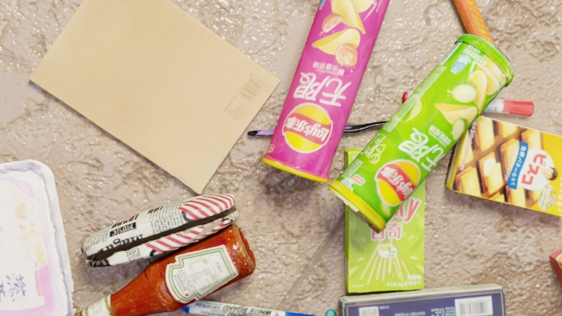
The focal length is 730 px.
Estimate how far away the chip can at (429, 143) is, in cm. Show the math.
Edge pixels: (495, 45), (351, 210)
True size across the line of sight ≈ 22.2 cm
Apparent size = √((495 - 351)² + (210 - 45)²) = 219 px
Depth = focal length × true size / apparent size = 730 × 22.2 / 219 = 74.0 cm
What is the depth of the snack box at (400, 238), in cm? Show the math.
Edge pixels: (421, 183), (421, 289)
True size across the line of sight ≈ 11.5 cm
Apparent size = 289 - 183 = 106 px
Depth = focal length × true size / apparent size = 730 × 11.5 / 106 = 79.2 cm
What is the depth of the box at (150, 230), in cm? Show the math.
Edge pixels: (82, 253), (235, 207)
True size across the line of sight ≈ 16.5 cm
Apparent size = √((235 - 82)² + (253 - 207)²) = 160 px
Depth = focal length × true size / apparent size = 730 × 16.5 / 160 = 75.3 cm
